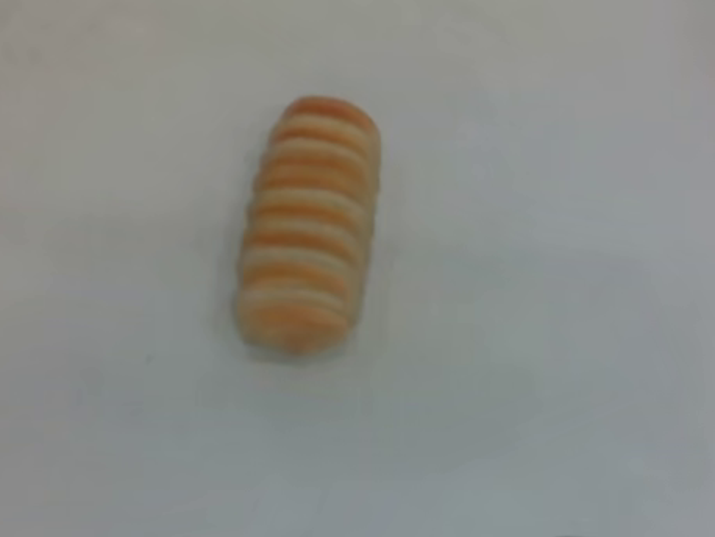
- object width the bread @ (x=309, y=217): 6.1 cm.
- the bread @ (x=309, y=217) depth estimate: 46.0 cm.
